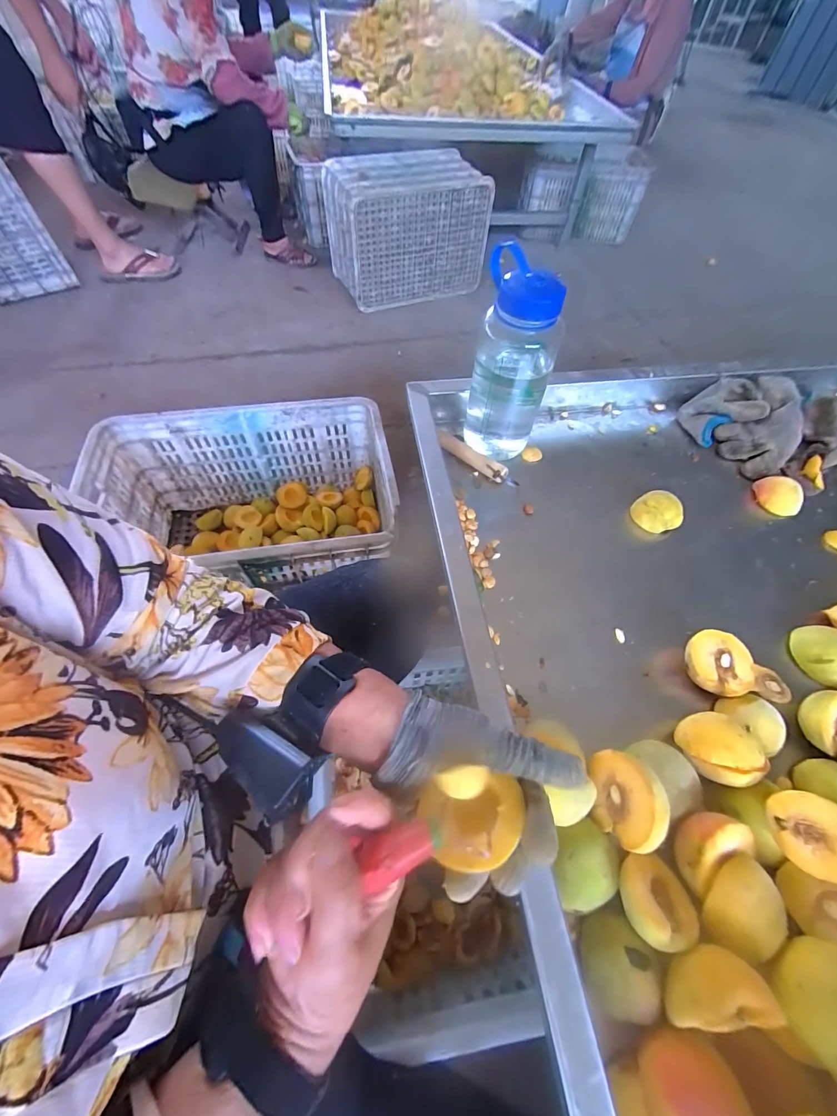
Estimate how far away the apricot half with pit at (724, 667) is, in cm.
39.6
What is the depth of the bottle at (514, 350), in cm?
47.6
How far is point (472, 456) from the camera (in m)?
0.518
